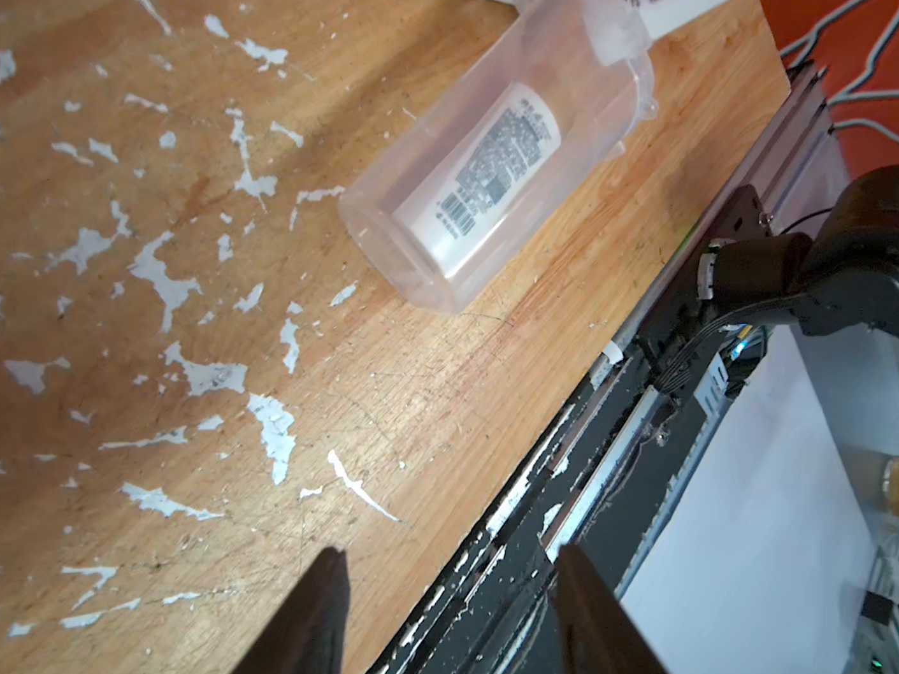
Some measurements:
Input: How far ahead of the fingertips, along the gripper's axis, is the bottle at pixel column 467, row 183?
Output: ~5.0in
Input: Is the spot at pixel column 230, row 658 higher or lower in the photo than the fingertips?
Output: Lower
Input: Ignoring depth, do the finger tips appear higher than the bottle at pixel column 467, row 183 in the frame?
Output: No
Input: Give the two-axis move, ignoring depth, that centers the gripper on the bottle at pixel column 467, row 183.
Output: Right 0.3in, up 2.2in
